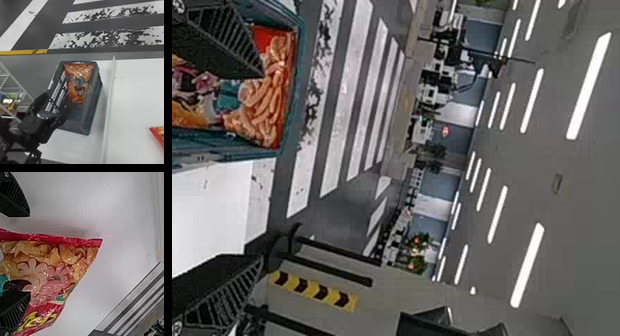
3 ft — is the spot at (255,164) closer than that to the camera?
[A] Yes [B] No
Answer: B
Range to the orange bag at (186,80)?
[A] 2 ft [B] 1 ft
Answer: B
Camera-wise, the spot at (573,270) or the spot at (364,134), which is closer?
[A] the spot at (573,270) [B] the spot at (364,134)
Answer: A
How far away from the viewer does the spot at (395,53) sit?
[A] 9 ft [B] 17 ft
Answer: B
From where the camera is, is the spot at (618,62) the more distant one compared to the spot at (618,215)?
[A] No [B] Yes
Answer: B
